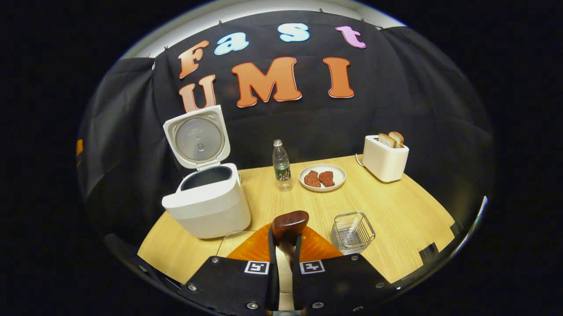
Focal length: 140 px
Input: How much distance separates the camera from the wooden spoon @ (x=289, y=226)?
Output: 3.8 inches
Input: depth of the spot at pixel (x=228, y=235)
Output: 13.8 inches
Input: how about the spot at pixel (x=328, y=100), is it farther than 50 inches from the camera
Output: nope
Input: How far do you reckon the spot at pixel (x=261, y=184) is from the wooden spoon @ (x=289, y=226)?
Output: 22.2 inches
Input: What's the camera depth reading for the spot at pixel (x=316, y=215)?
Output: 15.9 inches
Input: What's the camera depth reading for the spot at pixel (x=297, y=213)?
Output: 4.3 inches
